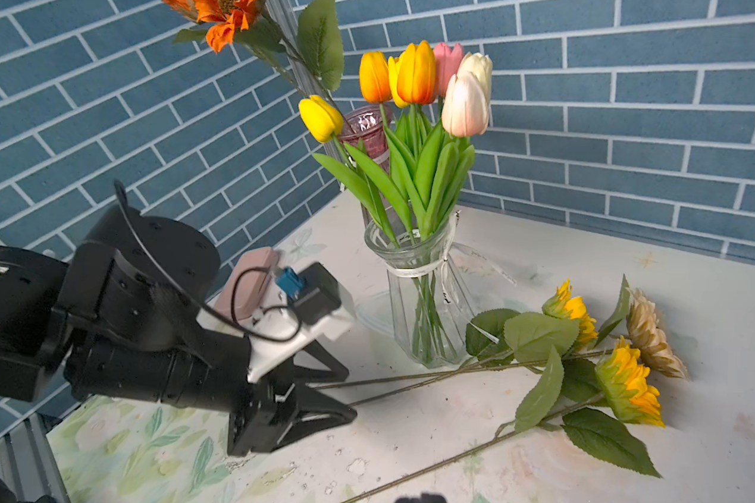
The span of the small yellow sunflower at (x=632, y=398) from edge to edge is 3.7 cm.
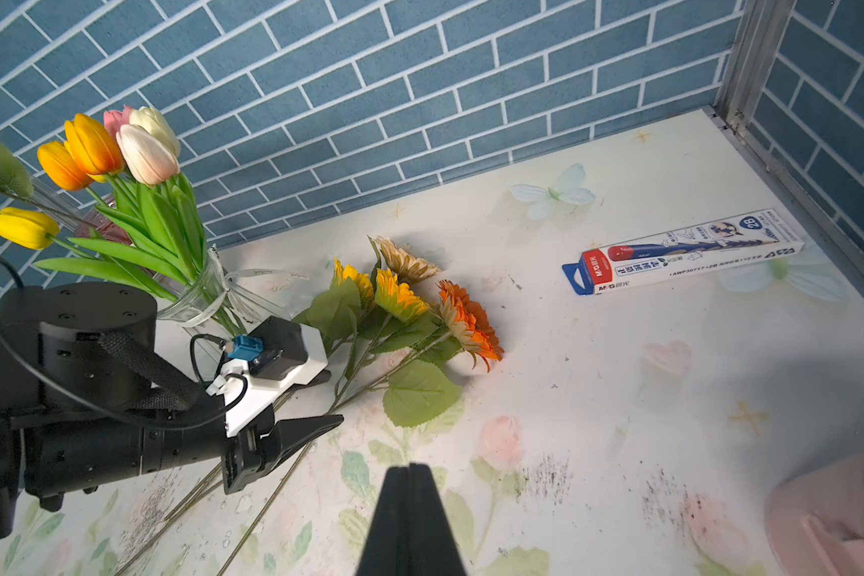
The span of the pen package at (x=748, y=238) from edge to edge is 5.3 cm.
